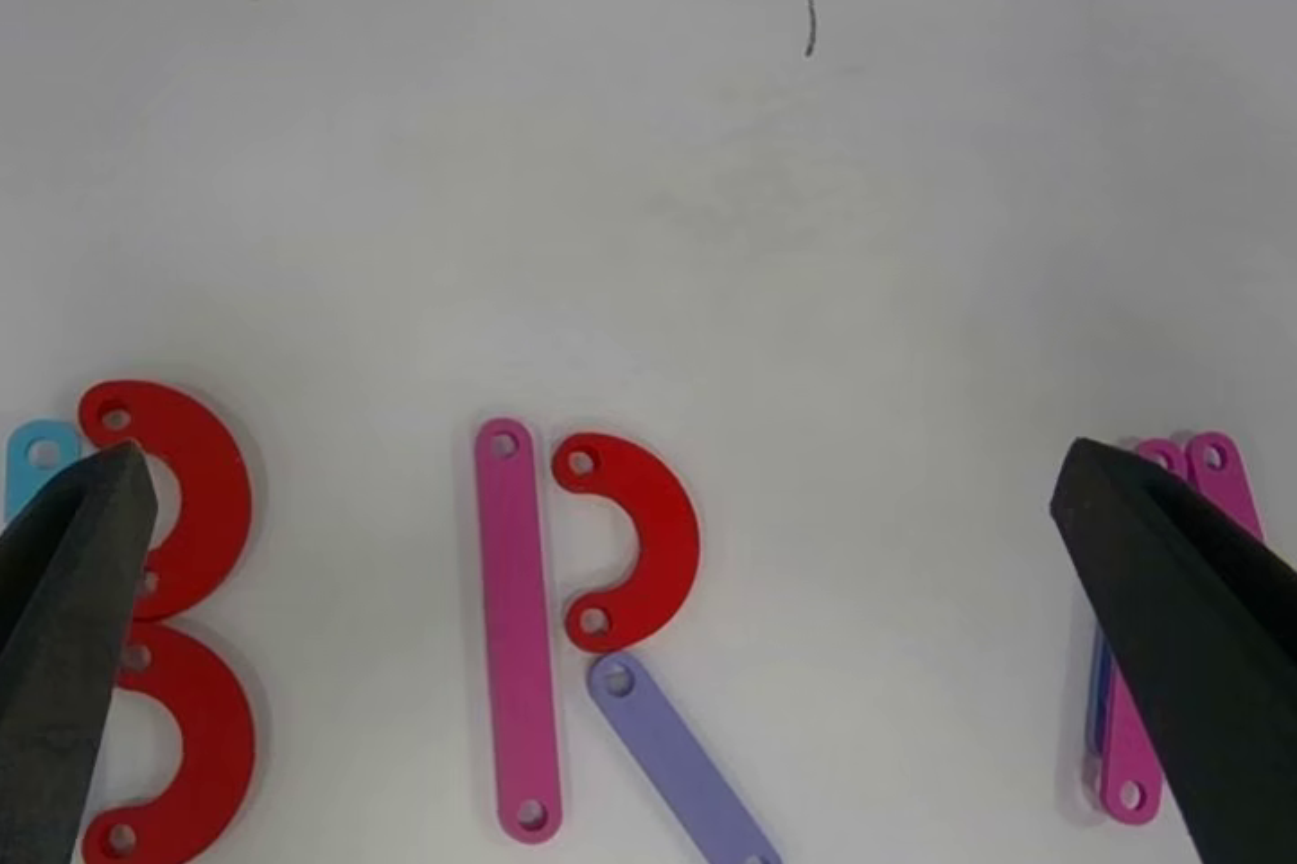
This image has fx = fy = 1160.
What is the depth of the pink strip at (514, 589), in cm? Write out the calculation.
True size ≈ 13.0 cm
Edge pixels: (504, 418), (531, 843)
Apparent size = √((531 - 504)² + (843 - 418)²) = 426 px
Distance from the camera = focal length · true size / apparent size = 1160 · 13.0 / 426 = 35.4 cm
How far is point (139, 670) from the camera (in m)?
0.329
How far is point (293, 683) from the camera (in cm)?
34.3
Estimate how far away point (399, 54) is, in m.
0.390
